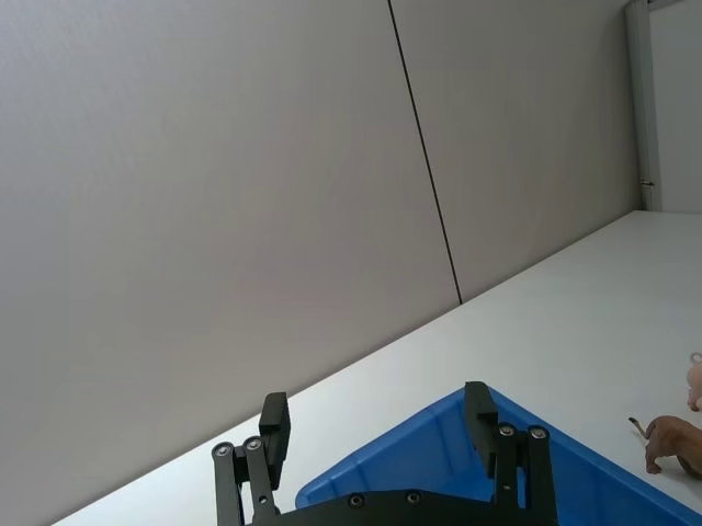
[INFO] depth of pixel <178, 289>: 471 mm
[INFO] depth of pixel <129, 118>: 430 mm
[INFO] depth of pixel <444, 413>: 339 mm
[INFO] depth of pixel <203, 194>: 471 mm
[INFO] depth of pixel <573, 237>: 730 mm
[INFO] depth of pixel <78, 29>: 402 mm
